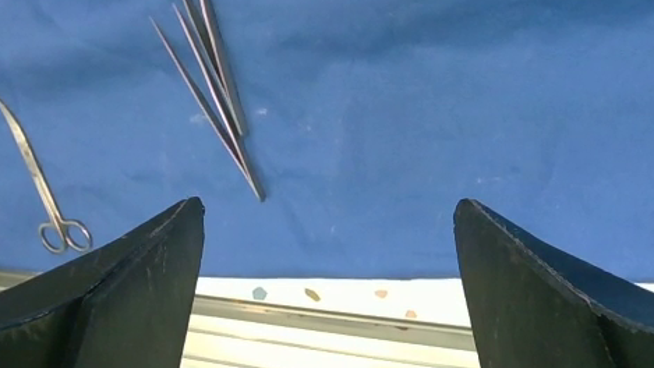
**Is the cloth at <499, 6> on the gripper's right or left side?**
right

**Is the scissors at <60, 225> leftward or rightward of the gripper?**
left

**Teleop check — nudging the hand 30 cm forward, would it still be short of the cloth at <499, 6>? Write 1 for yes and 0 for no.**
0

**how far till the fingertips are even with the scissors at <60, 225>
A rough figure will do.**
6 in

